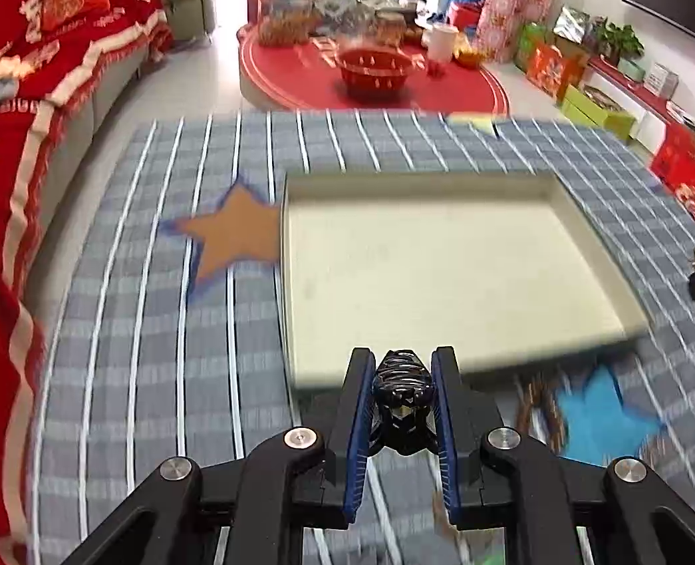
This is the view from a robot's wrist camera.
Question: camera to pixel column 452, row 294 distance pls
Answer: Approx. 12.8 inches

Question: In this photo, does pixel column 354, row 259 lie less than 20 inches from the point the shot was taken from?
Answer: Yep

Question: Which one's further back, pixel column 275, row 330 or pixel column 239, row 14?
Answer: Pixel column 239, row 14

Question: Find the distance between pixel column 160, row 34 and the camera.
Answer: Approx. 69.6 inches

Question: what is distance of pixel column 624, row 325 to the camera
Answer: Approx. 12.1 inches

